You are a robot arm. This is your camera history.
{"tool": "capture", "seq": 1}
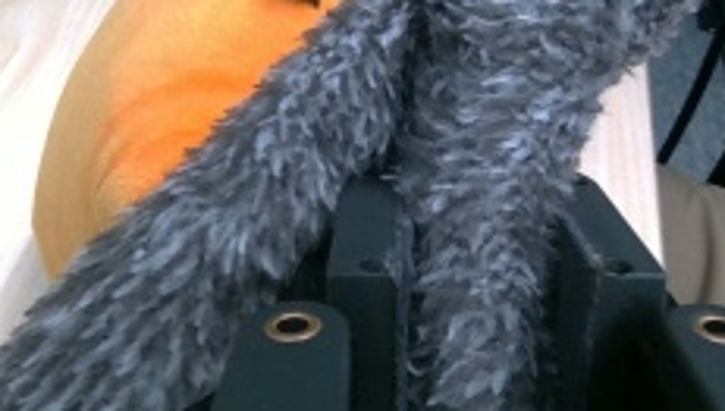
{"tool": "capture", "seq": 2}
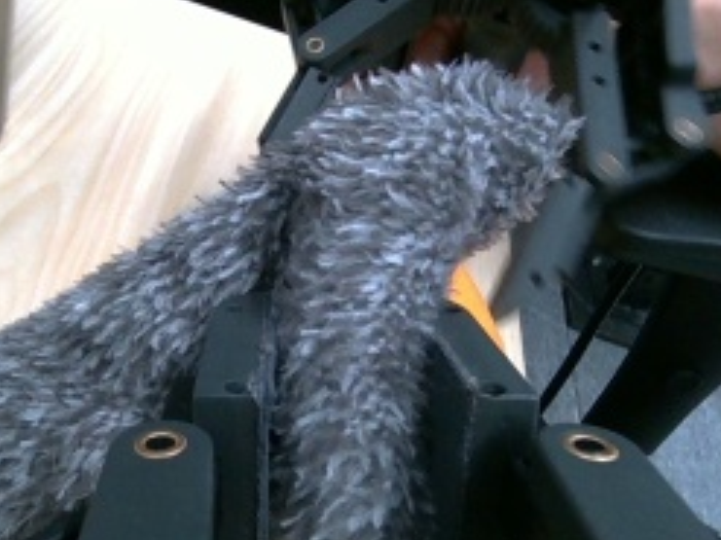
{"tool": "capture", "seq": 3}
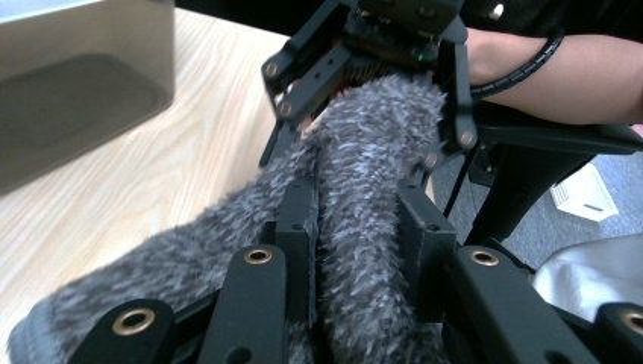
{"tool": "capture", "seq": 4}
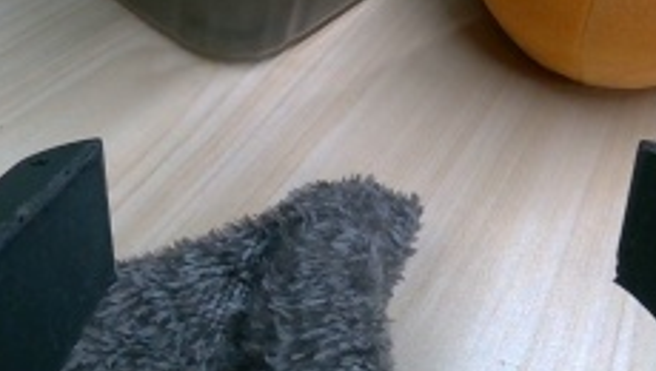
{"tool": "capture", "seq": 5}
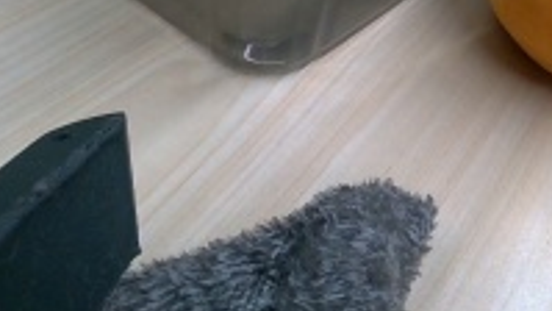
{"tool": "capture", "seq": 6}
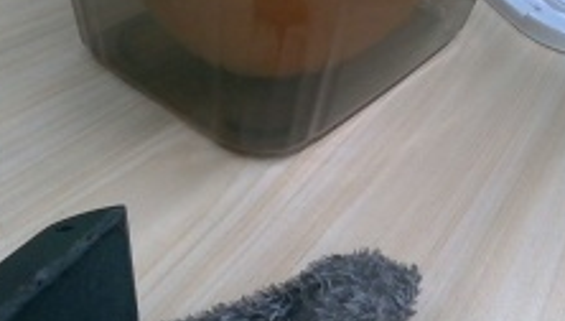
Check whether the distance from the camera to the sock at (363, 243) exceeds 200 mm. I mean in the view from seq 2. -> No
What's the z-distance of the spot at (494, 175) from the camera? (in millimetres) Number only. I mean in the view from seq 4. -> 208
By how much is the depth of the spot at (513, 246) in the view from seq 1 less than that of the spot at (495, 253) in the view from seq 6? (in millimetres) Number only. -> 122
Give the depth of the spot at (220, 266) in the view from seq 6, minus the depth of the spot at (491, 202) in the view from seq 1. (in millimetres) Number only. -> 104
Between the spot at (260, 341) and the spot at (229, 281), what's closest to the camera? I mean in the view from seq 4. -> spot at (260, 341)
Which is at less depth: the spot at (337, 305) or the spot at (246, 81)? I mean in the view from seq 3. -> spot at (337, 305)
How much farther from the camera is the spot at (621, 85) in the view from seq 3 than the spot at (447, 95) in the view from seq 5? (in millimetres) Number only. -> 78
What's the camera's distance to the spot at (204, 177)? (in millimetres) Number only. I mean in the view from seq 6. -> 221
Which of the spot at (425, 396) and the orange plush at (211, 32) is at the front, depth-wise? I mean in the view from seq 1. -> spot at (425, 396)
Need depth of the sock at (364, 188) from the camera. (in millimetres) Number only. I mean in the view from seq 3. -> 95
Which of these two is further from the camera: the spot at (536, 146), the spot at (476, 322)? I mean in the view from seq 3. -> spot at (536, 146)
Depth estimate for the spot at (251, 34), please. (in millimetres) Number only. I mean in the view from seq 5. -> 215
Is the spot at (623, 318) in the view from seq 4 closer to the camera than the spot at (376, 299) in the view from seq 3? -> No
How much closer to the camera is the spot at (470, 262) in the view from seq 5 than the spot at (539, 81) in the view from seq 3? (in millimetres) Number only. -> 123
